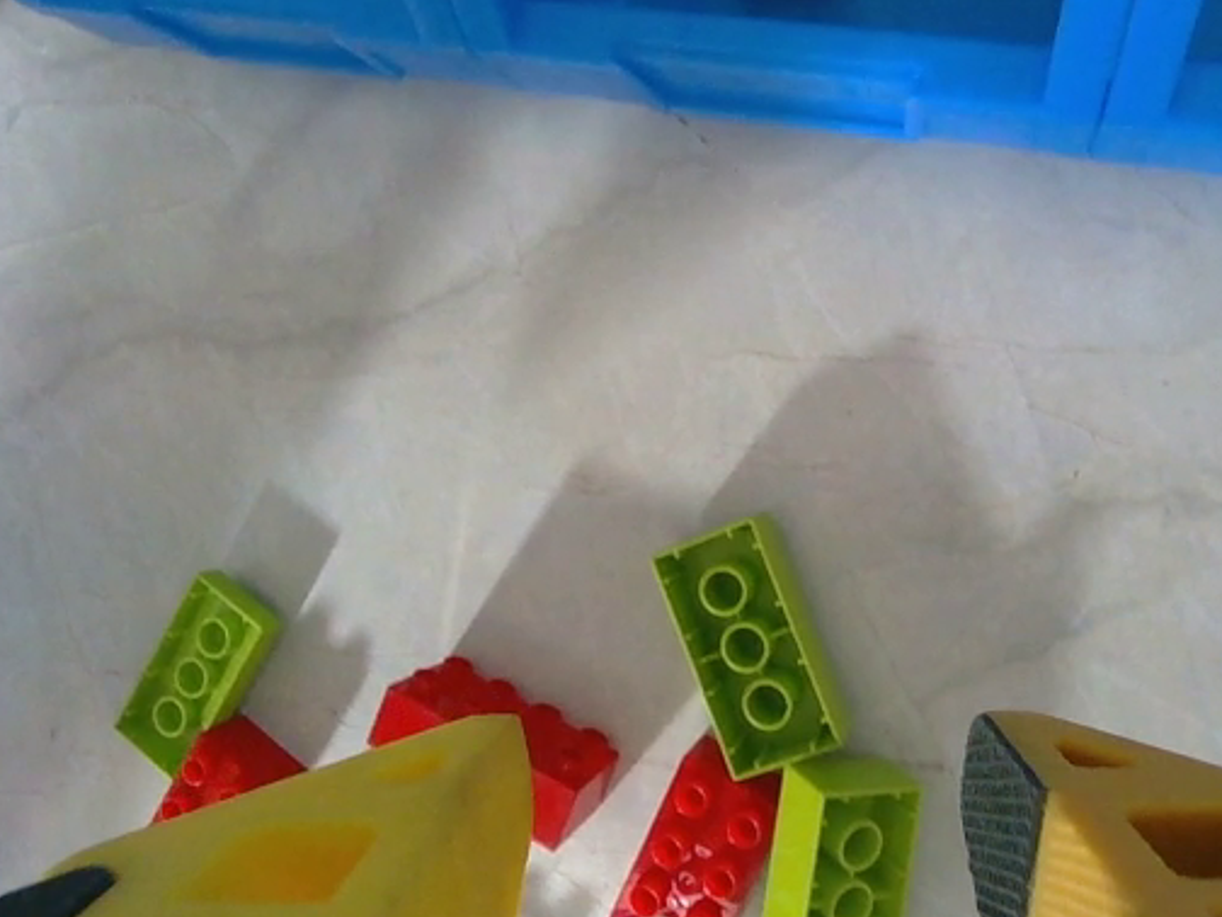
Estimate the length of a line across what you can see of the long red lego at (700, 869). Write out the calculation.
Physical span ~ 3.0 cm
Opposite edges: (645, 844), (749, 892)
Span in pixels = sqrt((749 - 645)**2 + (892 - 844)**2) = 115 px
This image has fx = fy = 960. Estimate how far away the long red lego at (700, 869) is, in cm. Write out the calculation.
Depth = focal length * physical span / span in pixels = 960 * 3.0 / 115 = 25.0 cm
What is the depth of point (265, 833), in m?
0.070
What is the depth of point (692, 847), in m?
0.256
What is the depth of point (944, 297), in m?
0.263
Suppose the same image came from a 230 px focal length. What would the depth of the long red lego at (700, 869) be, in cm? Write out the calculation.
Depth = focal length * physical span / span in pixels = 230 * 3.0 / 115 = 6.0 cm
